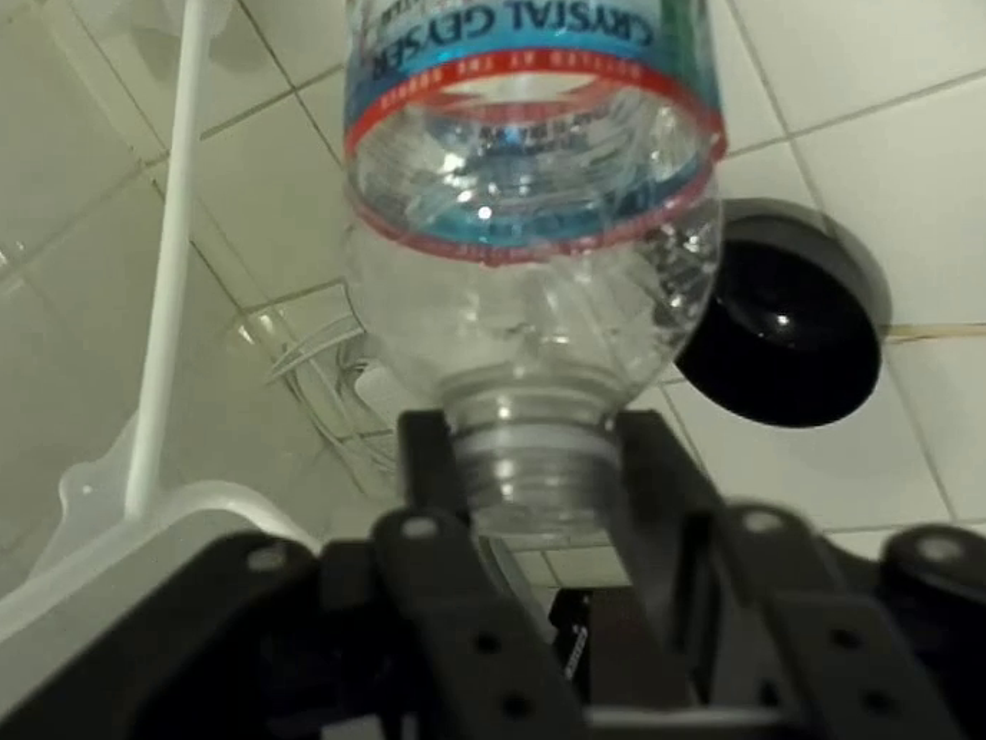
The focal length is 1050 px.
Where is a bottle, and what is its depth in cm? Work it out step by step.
Pixel: (535, 124)
Endpoints: (349, 184), (715, 187)
Apparent span = sqrt((715 - 349)**2 + (187 - 184)**2) = 366 px
Actual span ~ 5.6 cm
Distance from the camera = focal length * actual span / apparent span = 1050 * 5.6 / 366 = 16.1 cm
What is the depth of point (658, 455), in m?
0.150
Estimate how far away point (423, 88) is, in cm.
16.1
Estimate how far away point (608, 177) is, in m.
0.155
